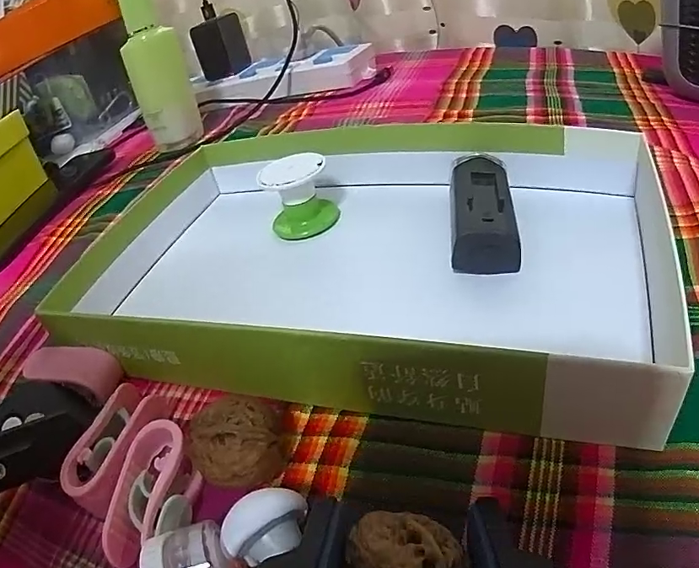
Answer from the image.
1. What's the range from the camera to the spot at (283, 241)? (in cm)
25.1cm
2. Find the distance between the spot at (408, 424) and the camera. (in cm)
15.1cm
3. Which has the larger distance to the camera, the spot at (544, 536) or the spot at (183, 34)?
the spot at (183, 34)
